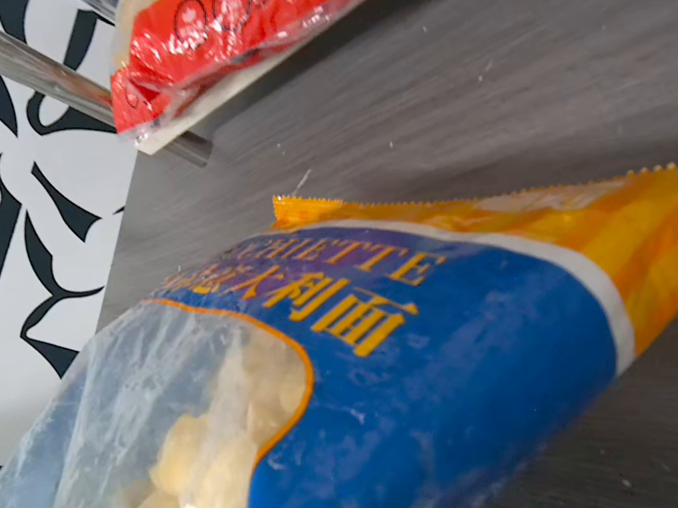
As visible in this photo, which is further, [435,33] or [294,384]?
[435,33]

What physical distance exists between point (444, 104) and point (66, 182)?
63.0 cm

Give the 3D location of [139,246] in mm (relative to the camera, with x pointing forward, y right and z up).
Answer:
(634, -244, 7)

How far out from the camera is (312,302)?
0.423 feet

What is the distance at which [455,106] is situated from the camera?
28.3 centimetres

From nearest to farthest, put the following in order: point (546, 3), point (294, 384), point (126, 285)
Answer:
point (294, 384)
point (546, 3)
point (126, 285)

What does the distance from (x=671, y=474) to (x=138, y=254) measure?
1.920ft

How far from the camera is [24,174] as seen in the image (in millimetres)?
707

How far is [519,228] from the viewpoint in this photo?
0.134 metres

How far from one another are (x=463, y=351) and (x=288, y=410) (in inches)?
1.39

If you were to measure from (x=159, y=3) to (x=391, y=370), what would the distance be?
0.863 ft

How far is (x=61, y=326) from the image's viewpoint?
27.94 inches

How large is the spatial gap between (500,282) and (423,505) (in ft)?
0.152

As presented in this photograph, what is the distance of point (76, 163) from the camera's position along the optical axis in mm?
753

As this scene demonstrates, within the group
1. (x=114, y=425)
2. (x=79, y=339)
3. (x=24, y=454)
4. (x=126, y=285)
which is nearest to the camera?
(x=114, y=425)

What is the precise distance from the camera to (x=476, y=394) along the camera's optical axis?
10.2 cm

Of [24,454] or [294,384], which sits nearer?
[294,384]

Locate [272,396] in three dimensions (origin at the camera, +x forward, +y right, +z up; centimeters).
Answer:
(10.6, -1.4, -2.7)

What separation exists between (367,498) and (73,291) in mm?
744

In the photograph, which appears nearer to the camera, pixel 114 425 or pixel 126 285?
pixel 114 425

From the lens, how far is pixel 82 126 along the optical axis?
76.5 centimetres

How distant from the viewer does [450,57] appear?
29.8cm

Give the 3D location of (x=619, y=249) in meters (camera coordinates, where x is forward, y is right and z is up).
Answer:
(0.123, 0.057, 0.000)
